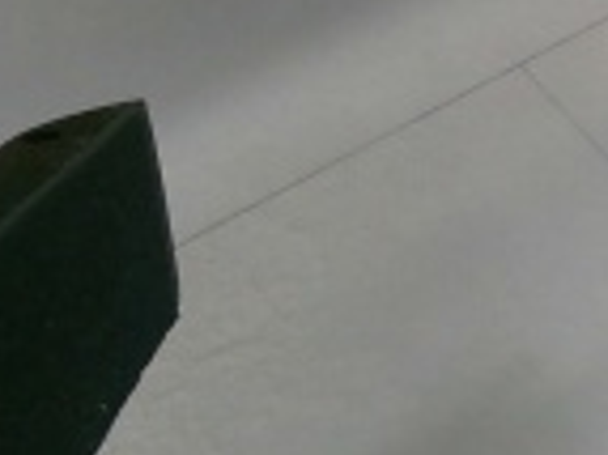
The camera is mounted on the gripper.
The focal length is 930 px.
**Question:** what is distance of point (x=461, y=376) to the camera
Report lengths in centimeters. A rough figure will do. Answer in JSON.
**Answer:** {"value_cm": 15}

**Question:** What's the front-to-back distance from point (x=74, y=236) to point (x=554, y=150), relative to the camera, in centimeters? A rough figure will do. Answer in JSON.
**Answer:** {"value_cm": 8}

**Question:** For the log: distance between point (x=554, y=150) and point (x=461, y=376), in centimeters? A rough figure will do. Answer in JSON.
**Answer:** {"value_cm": 5}

